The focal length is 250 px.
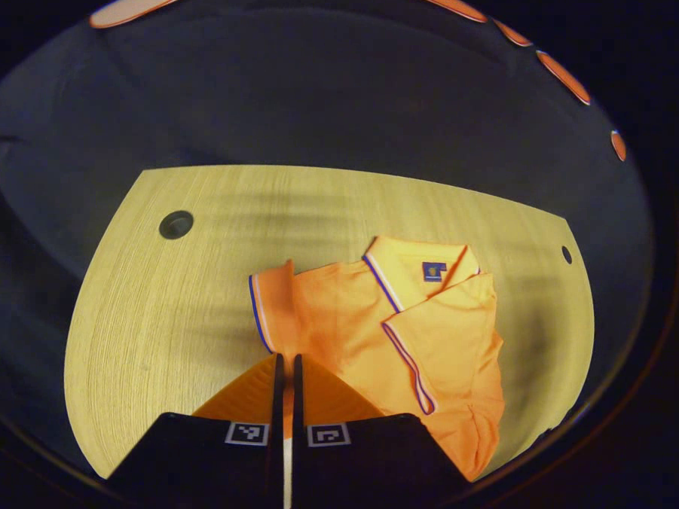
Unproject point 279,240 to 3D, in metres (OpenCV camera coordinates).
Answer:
(-0.080, -0.021, 0.312)

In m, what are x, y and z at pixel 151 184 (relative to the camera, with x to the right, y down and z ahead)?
(-0.344, -0.154, 0.332)

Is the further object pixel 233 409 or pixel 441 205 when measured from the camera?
pixel 441 205

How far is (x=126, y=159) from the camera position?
0.941 ft

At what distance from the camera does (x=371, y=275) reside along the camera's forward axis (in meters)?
0.296

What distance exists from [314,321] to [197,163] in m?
0.365

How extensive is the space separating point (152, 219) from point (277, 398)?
368mm

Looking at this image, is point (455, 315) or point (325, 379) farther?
point (455, 315)

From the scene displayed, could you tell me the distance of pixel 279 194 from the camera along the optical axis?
356 mm

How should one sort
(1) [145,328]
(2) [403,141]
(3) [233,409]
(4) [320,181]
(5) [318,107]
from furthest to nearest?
1. (4) [320,181]
2. (2) [403,141]
3. (5) [318,107]
4. (1) [145,328]
5. (3) [233,409]

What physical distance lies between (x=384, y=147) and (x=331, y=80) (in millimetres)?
145

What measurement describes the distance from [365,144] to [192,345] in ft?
1.270

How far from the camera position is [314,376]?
11.4 cm

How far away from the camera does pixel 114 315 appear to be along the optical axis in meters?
0.204

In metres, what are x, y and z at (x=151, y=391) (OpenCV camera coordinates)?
(-0.202, 0.184, 0.167)

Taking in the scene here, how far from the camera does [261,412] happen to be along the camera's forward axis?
0.239 ft

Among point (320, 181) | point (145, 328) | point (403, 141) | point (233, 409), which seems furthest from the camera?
point (320, 181)

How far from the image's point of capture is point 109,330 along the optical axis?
0.191 metres

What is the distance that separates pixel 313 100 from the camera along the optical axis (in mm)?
253

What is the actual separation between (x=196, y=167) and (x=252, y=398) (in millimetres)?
445

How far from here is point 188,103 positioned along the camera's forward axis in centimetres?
22.5

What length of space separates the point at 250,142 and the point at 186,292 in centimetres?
27.2

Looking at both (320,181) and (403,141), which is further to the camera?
(320,181)
